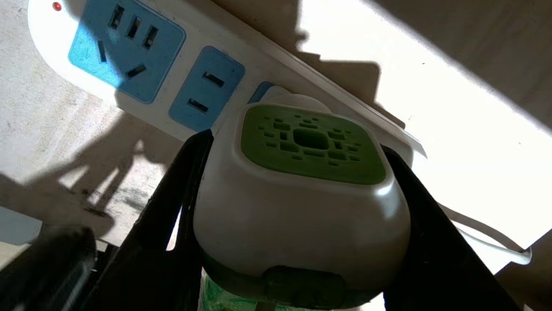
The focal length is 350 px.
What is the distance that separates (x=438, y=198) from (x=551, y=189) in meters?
0.071

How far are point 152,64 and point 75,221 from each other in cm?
12.5

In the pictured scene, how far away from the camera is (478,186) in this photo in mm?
211

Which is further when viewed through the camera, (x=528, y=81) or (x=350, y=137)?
(x=528, y=81)

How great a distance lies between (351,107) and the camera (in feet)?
0.485

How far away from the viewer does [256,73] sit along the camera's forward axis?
0.128 m

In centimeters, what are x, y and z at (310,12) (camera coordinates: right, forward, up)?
(1.5, 15.1, 6.0)

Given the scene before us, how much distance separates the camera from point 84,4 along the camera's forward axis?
0.116m

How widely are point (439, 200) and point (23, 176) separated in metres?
0.235

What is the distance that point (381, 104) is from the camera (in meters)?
0.176

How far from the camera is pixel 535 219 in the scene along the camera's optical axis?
22.9 cm

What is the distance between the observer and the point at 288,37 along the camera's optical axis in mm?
154

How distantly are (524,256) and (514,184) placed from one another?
64 millimetres

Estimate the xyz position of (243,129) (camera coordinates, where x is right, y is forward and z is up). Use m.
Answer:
(-0.008, 0.087, 0.007)

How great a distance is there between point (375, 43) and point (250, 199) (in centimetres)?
11.5

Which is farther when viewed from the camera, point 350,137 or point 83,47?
point 83,47

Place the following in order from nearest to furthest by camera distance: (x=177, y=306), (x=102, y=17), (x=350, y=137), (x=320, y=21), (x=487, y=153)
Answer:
(x=177, y=306)
(x=350, y=137)
(x=102, y=17)
(x=320, y=21)
(x=487, y=153)

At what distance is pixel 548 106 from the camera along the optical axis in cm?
19.0

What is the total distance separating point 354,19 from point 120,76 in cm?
9.9

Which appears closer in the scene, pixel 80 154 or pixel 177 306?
pixel 177 306

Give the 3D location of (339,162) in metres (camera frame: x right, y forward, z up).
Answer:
(0.015, 0.083, -0.002)

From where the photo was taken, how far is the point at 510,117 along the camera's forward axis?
0.191m

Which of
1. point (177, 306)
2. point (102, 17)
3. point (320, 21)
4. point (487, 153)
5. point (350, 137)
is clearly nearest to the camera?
point (177, 306)
